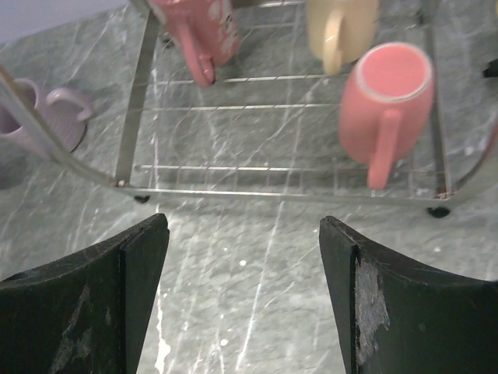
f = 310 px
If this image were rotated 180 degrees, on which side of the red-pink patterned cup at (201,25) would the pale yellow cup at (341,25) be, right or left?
Left.
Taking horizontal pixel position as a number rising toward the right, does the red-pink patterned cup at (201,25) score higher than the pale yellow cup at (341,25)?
No.
